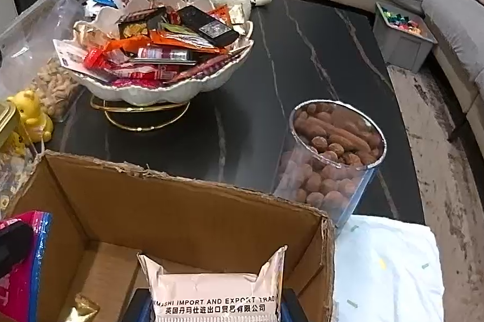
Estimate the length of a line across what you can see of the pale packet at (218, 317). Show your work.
True size ≈ 4.1 cm
Opposite edges: (153, 318), (280, 317)
Size in the image = sqrt((280 - 153)^2 + (318 - 317)^2) = 127 px
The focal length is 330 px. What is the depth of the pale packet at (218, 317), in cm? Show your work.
Distance from the camera = focal length * true size / size in the image = 330 * 4.1 / 127 = 10.7 cm
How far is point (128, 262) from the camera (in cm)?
34.6
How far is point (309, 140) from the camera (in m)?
0.32
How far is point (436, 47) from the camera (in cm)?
114.9
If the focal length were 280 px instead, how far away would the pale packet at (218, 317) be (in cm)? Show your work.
Distance from the camera = focal length * true size / size in the image = 280 * 4.1 / 127 = 9.0 cm
